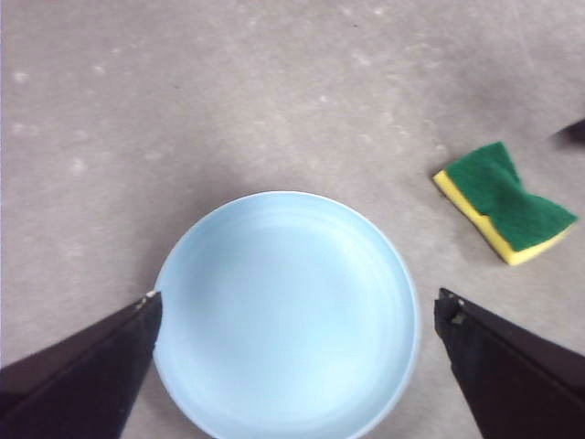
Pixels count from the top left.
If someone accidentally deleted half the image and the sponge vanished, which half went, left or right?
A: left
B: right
B: right
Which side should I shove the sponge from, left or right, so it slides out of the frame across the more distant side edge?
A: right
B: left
A: right
